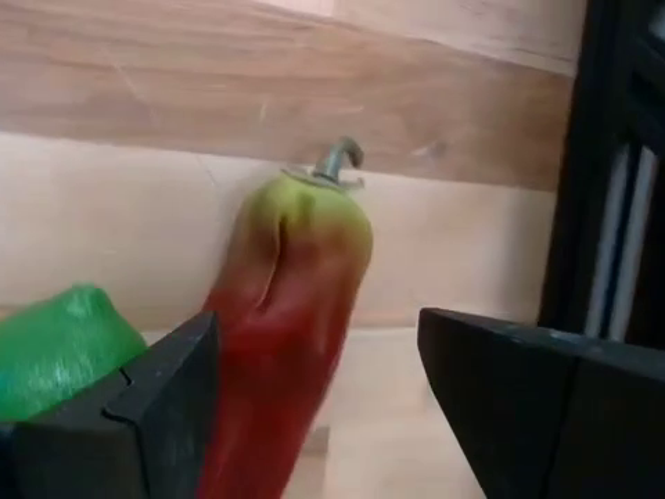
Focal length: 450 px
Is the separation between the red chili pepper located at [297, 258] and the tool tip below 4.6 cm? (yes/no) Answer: yes
